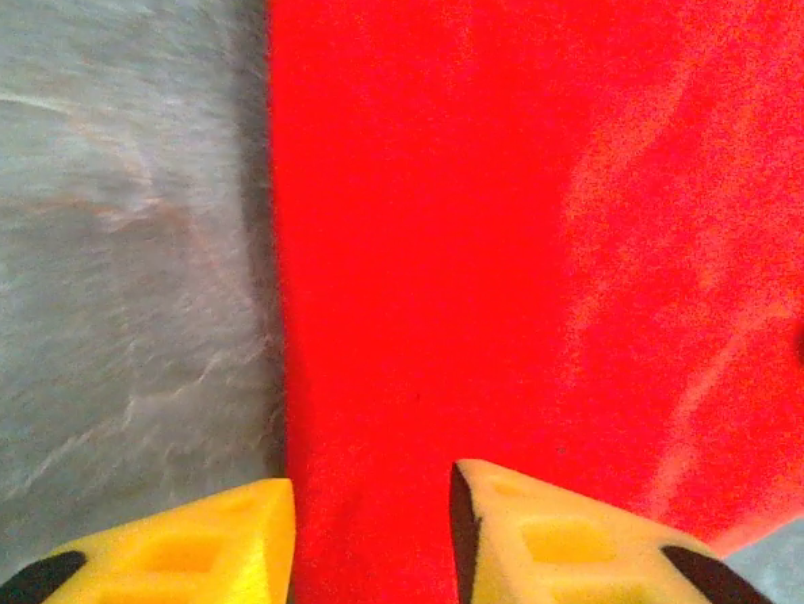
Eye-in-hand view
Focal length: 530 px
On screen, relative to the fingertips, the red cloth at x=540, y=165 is higher.
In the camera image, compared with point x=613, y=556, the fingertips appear higher.
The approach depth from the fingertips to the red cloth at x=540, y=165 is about 6.1 cm.
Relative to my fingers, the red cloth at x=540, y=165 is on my right.
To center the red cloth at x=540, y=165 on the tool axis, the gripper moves 4.1 cm right and 4.3 cm up.
